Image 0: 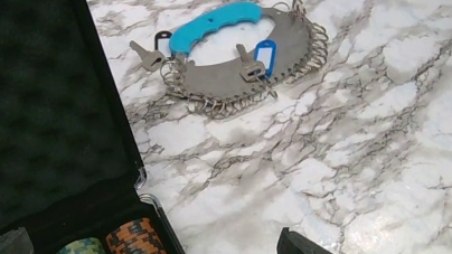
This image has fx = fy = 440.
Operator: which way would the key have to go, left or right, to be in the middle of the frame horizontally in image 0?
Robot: right
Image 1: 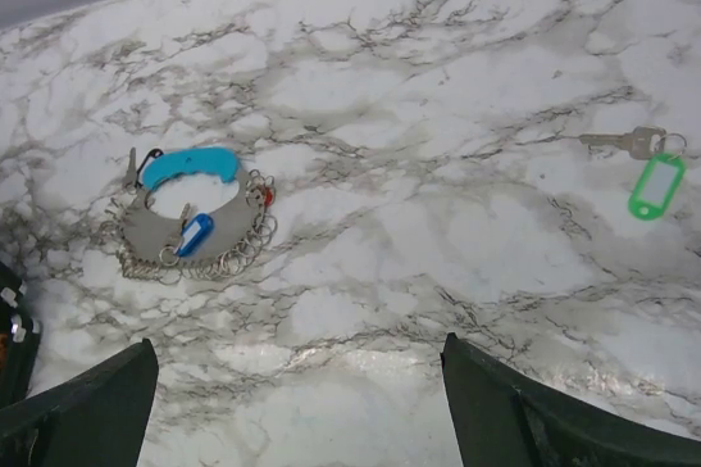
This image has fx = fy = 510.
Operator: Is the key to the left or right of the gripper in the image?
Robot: right
